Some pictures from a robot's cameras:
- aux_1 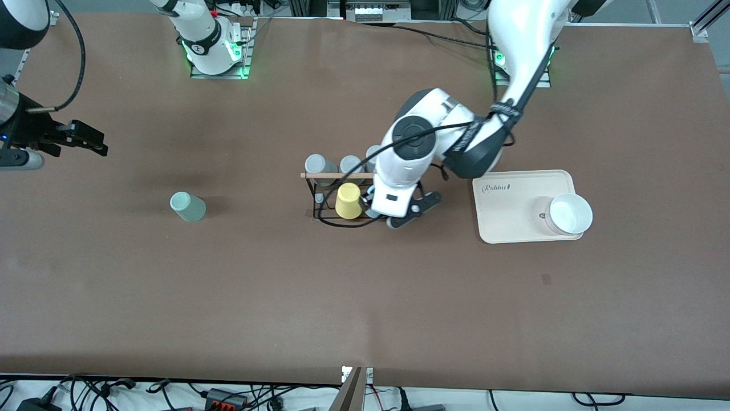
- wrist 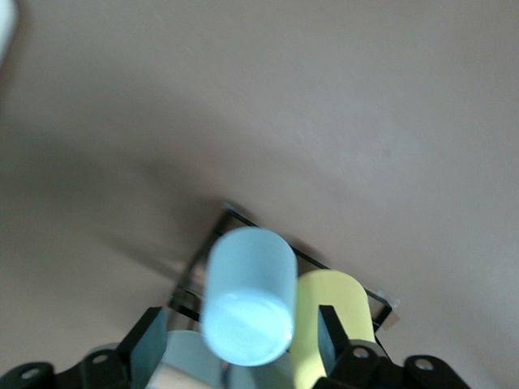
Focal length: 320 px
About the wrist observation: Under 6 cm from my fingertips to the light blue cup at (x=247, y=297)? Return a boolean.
true
